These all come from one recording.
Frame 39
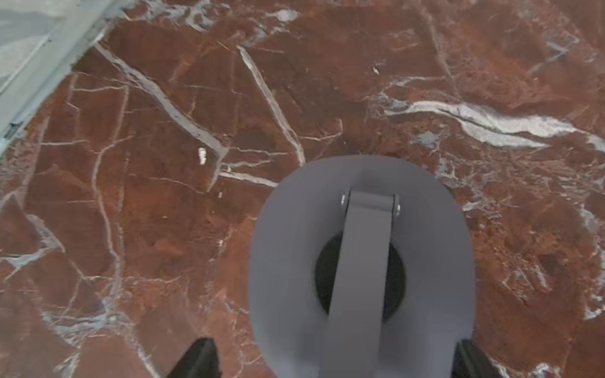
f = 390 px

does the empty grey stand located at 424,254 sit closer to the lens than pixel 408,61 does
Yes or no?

Yes

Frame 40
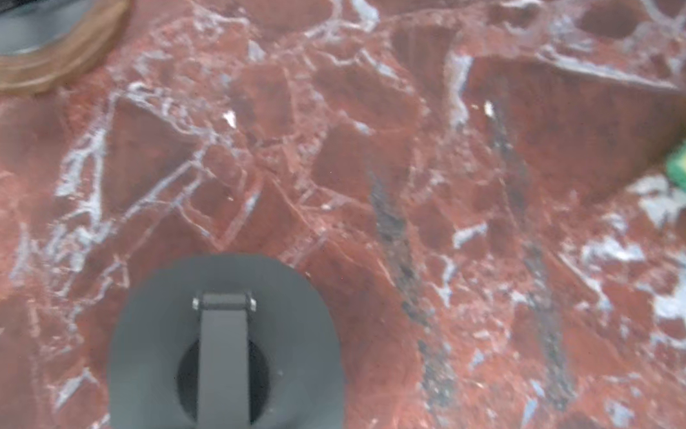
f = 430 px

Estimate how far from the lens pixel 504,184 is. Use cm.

19.1

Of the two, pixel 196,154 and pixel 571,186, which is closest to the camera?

pixel 196,154

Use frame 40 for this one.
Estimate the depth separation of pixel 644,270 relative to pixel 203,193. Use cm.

3.7

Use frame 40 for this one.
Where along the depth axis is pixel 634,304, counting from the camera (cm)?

19.3

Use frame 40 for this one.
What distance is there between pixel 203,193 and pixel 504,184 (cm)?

11.5

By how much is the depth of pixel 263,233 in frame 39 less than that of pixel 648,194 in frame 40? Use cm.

5.5

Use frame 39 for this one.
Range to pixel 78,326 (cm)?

21.6

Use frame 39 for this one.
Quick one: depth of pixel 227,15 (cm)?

23.0

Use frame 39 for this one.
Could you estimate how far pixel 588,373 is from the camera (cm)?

17.5

